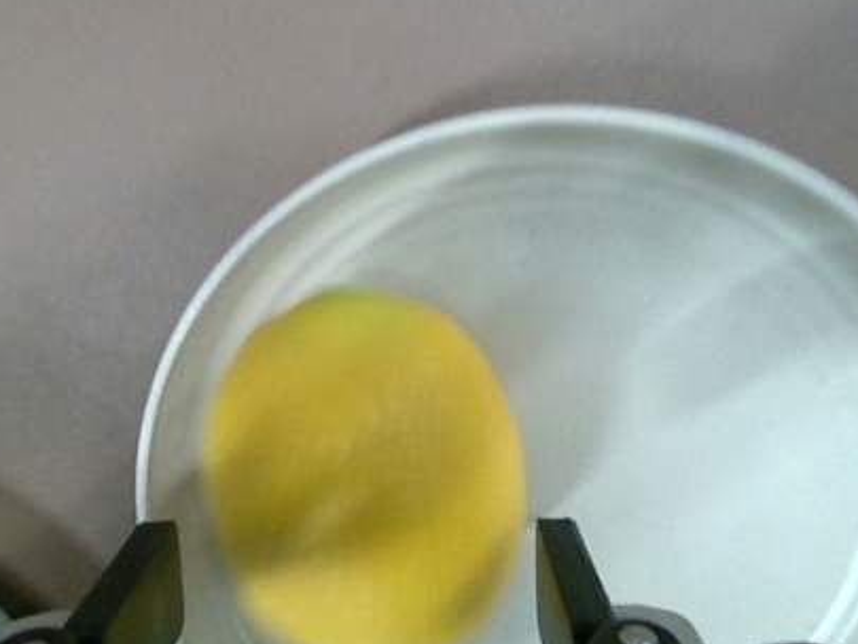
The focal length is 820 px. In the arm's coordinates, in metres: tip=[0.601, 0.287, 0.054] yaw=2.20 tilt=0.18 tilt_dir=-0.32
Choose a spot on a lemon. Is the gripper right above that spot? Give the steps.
Lemon: at (361, 437)
Spot straight below the gripper: (377, 492)
Offset right in the image ≈ -0.004 m
Offset up in the image ≈ 0.012 m
Image right, in the arm's axes = (cos(yaw), sin(yaw)) = (cos(2.20), sin(2.20)) = (-0.589, 0.808)
Image up, in the arm's axes = (-sin(yaw), cos(yaw)) = (-0.808, -0.589)
Move = offset right * image right + offset up * image up = -0.004 * (-0.589, 0.808) + 0.012 * (-0.808, -0.589) = (-0.007, -0.010) m
Target = tip + move = (0.601, 0.287) + (-0.007, -0.010) = (0.594, 0.277) m
Distance to move = sqrt((-0.007)^2 + (-0.010)^2) = 0.012 m
Lined up (within 0.02 m)? 0.012 < 0.02, so yes
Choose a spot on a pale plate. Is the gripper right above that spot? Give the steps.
Pale plate: at (757, 399)
Spot straight below the gripper: (377, 492)
Offset right in the image ≈ 0.087 m
Offset up in the image ≈ 0.016 m
Image right, in the arm's axes = (cos(yaw), sin(yaw)) = (cos(2.20), sin(2.20)) = (-0.589, 0.808)
Image up, in the arm's axes = (-sin(yaw), cos(yaw)) = (-0.808, -0.589)
Move = offset right * image right + offset up * image up = 0.087 * (-0.589, 0.808) + 0.016 * (-0.808, -0.589) = (-0.064, 0.061) m
Target = tip + move = (0.601, 0.287) + (-0.064, 0.061) = (0.537, 0.348) m
Distance to move = sqrt((-0.064)^2 + 0.061^2) = 0.088 m
Lined up (within 0.02 m)? 0.088 >= 0.02, so no
